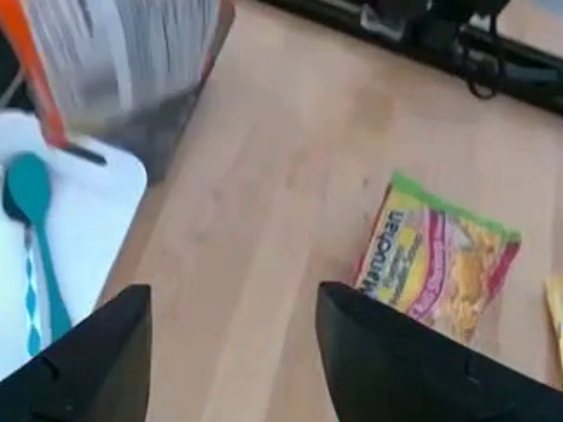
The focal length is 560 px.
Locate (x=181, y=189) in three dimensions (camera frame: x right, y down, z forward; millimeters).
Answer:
(-96, -20, 523)

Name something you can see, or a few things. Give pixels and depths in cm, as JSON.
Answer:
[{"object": "teal spoon", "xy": [28, 187], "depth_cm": 45.1}, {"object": "packet", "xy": [108, 19], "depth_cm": 24.0}]

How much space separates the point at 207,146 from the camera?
1.817 ft

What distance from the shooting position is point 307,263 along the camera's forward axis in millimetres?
528

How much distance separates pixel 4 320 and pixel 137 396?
15.34 inches

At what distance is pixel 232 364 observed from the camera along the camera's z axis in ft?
1.529

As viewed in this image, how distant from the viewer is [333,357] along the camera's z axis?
0.329 feet

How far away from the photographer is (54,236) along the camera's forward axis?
45.8cm

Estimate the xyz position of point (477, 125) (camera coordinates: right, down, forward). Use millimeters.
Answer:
(212, -96, 670)

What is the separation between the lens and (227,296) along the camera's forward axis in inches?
19.32

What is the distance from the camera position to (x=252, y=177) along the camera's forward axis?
21.75 inches

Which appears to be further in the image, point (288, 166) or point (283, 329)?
point (288, 166)

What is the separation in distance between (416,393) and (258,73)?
570 millimetres

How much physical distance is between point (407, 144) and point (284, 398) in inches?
12.02

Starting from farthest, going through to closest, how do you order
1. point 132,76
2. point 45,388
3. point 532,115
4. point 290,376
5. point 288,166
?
1. point 532,115
2. point 288,166
3. point 290,376
4. point 132,76
5. point 45,388

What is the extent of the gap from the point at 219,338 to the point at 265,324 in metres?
0.044

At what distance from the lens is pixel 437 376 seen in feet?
0.238

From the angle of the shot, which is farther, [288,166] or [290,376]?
[288,166]
